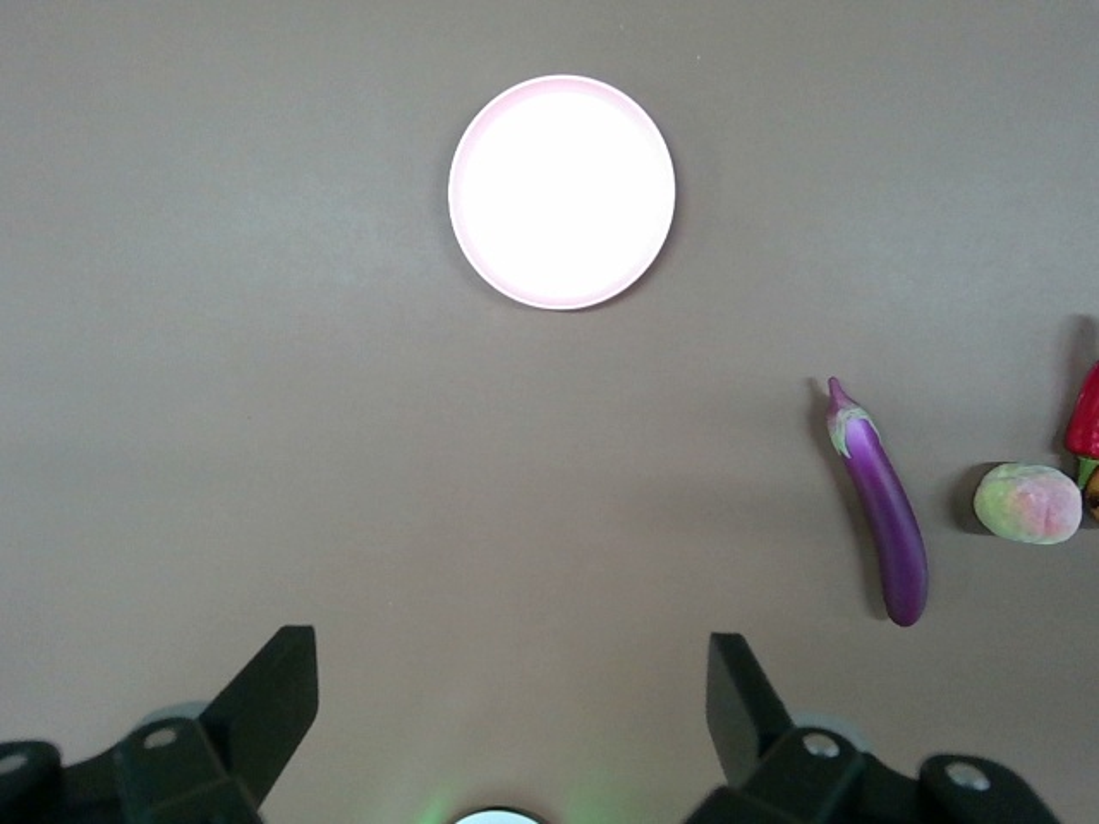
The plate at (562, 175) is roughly 19.8 cm across.
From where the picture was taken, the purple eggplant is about 61.1 cm away.
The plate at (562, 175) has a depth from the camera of 59.4 cm.
